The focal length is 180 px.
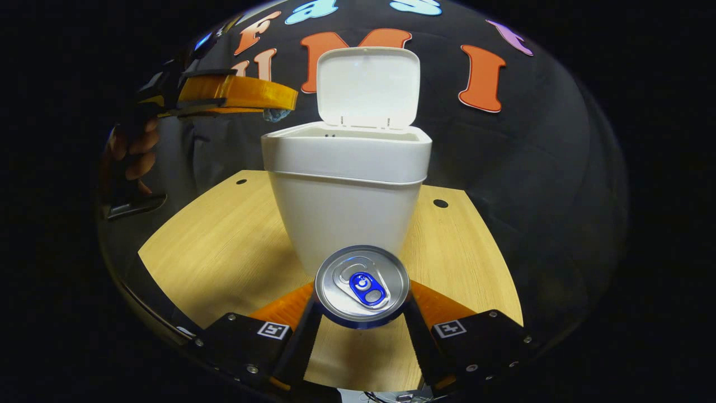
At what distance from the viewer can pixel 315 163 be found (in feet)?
0.589

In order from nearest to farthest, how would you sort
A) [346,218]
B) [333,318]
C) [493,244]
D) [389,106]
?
1. [333,318]
2. [346,218]
3. [389,106]
4. [493,244]

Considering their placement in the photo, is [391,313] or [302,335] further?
[391,313]

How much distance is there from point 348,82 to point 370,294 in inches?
14.71

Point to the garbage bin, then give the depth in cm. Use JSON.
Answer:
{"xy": [346, 184], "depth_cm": 18.9}

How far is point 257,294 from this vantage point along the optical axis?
26.4 cm

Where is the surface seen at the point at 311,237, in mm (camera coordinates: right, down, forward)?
(-69, 51, 249)

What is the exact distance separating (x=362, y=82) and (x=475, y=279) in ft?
1.679

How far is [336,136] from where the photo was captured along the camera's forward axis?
33.4cm

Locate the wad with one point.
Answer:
(276, 116)

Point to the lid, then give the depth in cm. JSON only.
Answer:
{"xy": [366, 89], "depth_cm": 27.0}

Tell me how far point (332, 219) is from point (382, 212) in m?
0.064

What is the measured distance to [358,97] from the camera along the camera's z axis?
285 mm

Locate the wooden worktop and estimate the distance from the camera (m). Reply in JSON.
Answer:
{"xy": [223, 240], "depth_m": 0.376}

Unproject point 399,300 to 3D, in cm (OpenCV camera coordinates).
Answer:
(2.7, 7.1, 10.2)

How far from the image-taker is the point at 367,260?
4.73 inches

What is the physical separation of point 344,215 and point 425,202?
419 millimetres

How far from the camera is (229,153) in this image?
2.117 feet

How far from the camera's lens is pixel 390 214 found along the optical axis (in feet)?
0.673

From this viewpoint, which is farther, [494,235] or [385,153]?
[494,235]

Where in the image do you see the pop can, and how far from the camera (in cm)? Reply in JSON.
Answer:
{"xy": [361, 286], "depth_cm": 10.6}

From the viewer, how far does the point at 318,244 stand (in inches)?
10.13
